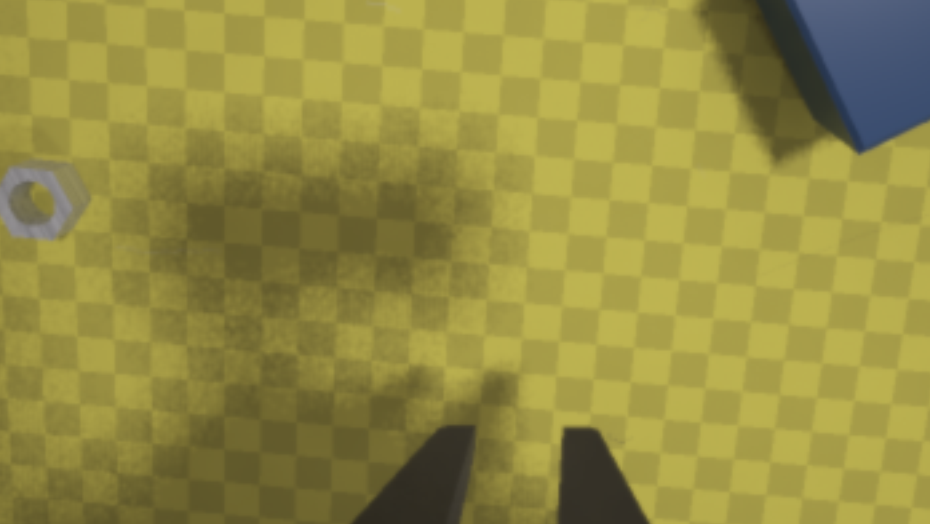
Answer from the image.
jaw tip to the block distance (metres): 0.099
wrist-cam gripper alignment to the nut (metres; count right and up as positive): [-0.117, +0.022]
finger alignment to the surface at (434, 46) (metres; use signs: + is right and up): [-0.023, +0.058]
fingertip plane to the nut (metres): 0.067
